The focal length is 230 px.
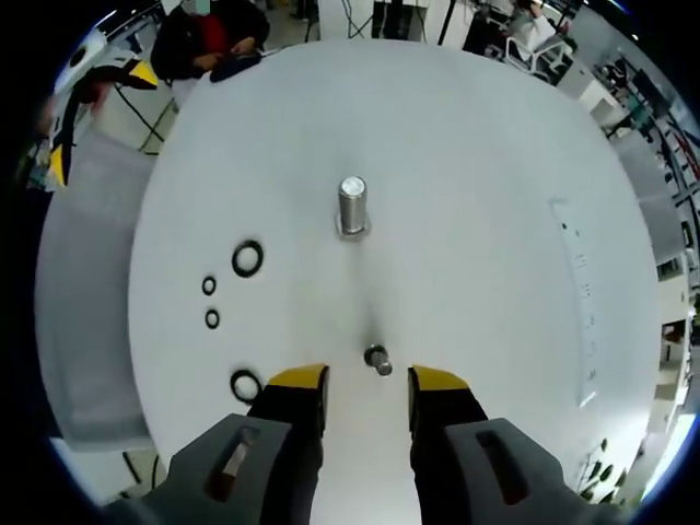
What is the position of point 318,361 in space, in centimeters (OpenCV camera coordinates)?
(-3.4, 7.9, 18.2)

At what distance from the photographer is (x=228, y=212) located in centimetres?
21.2

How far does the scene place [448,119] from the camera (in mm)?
252

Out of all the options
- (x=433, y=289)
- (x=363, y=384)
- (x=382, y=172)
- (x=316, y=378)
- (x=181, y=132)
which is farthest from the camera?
(x=181, y=132)

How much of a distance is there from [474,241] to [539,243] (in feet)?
0.328

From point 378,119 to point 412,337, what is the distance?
0.251 meters

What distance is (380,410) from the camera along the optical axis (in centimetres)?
17.3

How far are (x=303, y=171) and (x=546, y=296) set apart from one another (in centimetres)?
30.4

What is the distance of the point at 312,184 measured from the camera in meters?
0.220

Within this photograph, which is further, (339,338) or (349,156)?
(349,156)

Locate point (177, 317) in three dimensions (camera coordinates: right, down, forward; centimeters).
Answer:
(-19.0, 5.3, 18.5)

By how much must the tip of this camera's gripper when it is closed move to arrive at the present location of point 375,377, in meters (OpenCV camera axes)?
(0.010, 0.031, 0.054)

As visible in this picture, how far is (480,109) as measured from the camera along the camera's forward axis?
0.869 feet

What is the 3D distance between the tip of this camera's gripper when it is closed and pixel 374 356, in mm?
52

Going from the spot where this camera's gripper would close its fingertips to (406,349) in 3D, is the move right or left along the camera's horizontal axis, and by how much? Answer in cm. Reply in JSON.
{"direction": "right", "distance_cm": 3.6}

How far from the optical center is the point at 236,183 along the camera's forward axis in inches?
8.69

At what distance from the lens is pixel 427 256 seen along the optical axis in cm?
20.5

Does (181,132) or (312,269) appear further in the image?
(181,132)

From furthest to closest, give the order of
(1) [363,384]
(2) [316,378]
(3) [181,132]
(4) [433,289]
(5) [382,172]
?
1. (3) [181,132]
2. (5) [382,172]
3. (4) [433,289]
4. (1) [363,384]
5. (2) [316,378]

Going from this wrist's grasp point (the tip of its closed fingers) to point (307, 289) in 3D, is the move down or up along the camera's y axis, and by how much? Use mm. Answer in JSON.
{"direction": "up", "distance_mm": 43}

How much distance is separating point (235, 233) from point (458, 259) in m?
0.219

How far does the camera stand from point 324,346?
0.608ft

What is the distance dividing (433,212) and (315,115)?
0.193m

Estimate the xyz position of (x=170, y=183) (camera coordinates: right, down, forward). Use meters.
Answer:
(-0.259, -0.116, 0.223)

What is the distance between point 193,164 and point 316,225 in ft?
0.687

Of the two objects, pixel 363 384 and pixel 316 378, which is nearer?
pixel 316 378

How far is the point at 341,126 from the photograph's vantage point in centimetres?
24.1
